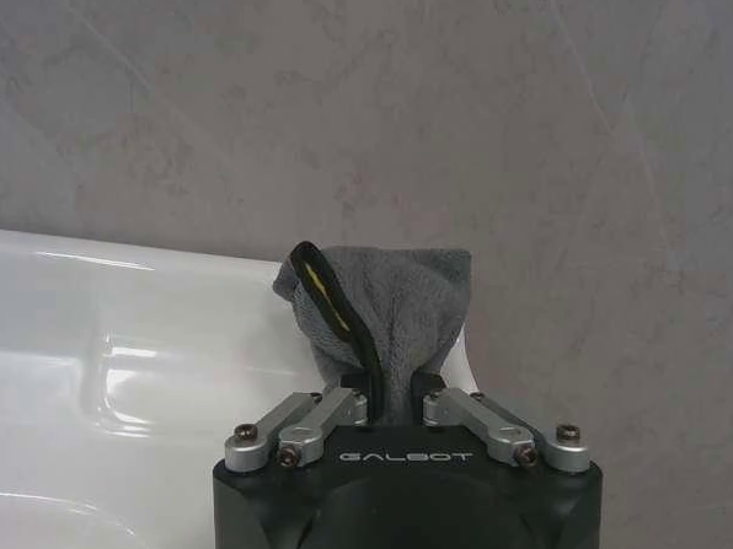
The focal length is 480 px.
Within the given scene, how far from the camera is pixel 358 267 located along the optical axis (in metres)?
0.210

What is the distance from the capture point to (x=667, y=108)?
299 mm

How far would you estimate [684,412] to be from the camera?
0.436 metres

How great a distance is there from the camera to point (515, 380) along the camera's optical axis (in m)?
0.391

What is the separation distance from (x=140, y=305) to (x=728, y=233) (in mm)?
408

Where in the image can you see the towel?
(391, 313)

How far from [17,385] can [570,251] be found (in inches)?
14.04

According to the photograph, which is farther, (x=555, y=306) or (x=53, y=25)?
(x=555, y=306)

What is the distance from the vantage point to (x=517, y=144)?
29.7 cm

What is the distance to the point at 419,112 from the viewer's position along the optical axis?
0.281 m

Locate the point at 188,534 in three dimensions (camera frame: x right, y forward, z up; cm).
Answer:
(-8.0, 21.4, -11.8)

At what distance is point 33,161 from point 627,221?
37.7cm

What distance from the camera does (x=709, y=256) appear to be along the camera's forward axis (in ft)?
1.172

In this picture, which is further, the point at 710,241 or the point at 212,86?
the point at 710,241

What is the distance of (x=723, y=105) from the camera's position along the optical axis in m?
0.302

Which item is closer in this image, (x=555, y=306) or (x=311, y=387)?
(x=311, y=387)

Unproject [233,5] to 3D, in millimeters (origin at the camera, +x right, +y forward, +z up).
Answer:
(-68, 243, 138)

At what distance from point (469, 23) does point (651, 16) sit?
108 mm
